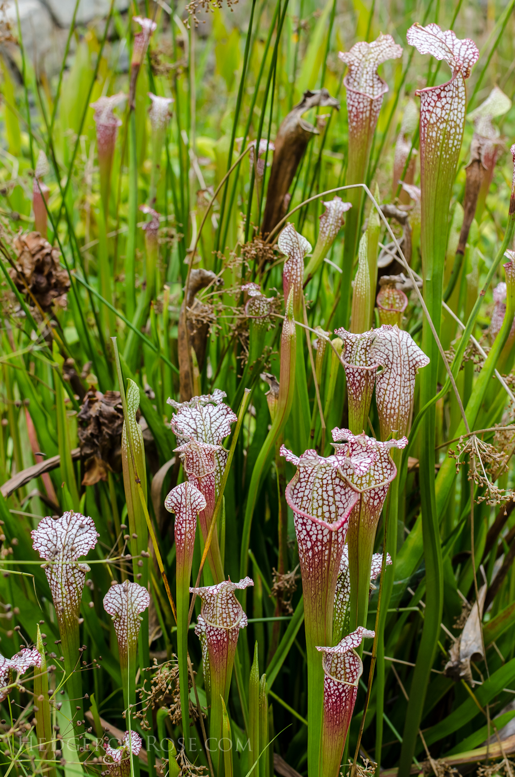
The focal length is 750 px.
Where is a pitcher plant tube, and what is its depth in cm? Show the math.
Location: (361, 136)
Edges: (342, 322), (372, 40)
Apparent size = √((372 − 342)² + (322 − 40)²) = 284 px
True size ≈ 24.0 cm
Distance from the camera = focal length × true size ÷ apparent size = 750 × 24.0 ÷ 284 = 63.4 cm
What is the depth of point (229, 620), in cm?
49.5
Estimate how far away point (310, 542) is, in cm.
45.7
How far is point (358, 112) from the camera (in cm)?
61.8
